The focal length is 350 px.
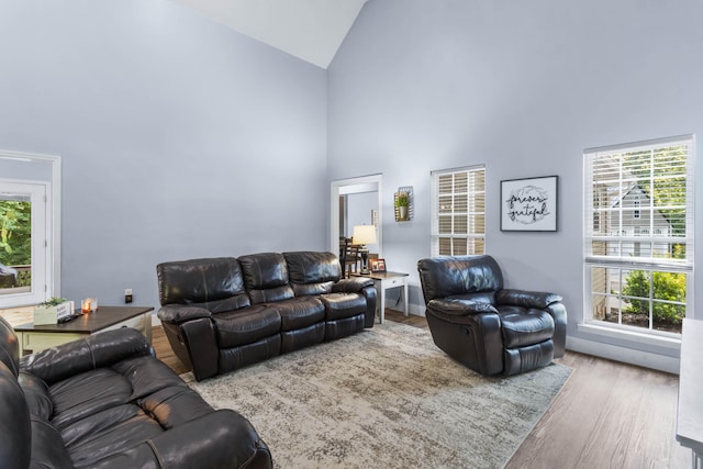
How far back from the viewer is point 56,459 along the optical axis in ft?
3.56

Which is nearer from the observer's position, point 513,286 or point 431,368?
point 431,368

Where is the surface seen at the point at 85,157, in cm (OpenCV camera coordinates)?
(-304, -88, 400)

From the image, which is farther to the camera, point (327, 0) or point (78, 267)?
point (327, 0)

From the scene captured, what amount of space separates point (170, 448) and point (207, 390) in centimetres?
193

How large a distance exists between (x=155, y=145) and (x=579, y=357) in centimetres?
545

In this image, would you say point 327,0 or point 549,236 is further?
point 327,0

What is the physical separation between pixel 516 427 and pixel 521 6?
4305 millimetres

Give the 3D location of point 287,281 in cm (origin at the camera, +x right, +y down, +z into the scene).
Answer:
(-77, 57, 422)

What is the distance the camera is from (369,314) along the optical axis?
421 cm

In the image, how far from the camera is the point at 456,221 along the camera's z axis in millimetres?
4832

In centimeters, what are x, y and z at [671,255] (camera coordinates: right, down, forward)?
(293, 19, 321)

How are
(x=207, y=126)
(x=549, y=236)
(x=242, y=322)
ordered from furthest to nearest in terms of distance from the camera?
(x=207, y=126) → (x=549, y=236) → (x=242, y=322)

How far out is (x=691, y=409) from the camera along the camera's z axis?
1.09m

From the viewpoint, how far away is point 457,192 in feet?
15.7

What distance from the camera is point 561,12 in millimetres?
3686

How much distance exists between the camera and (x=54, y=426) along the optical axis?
146 cm

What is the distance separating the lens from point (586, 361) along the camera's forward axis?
3.39 m

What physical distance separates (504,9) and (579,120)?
1656 mm

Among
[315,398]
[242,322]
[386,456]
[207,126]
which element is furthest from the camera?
[207,126]

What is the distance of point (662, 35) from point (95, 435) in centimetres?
493

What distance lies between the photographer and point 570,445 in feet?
6.93

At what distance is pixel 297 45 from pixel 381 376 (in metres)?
5.32
